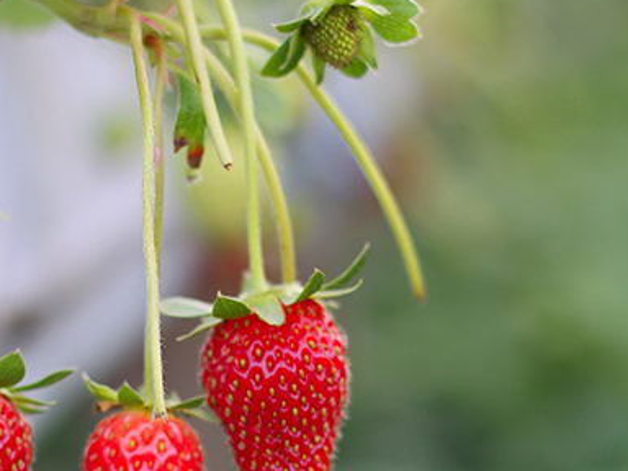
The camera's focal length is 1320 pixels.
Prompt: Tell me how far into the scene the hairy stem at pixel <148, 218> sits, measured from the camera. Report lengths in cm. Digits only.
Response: 23.5

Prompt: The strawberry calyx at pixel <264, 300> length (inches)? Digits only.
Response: 1.6

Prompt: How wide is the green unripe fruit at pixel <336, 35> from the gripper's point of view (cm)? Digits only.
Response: 1.1

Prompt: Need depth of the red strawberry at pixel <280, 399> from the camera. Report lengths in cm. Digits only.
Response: 26.8

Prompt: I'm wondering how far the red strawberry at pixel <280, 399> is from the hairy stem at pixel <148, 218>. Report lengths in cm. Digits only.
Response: 5.4

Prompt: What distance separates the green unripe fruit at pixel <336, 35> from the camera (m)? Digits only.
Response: 0.259

